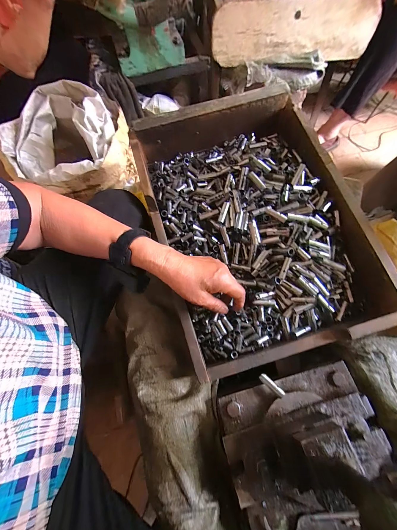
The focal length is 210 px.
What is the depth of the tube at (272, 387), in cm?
31.9
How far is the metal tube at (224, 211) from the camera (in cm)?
38.5
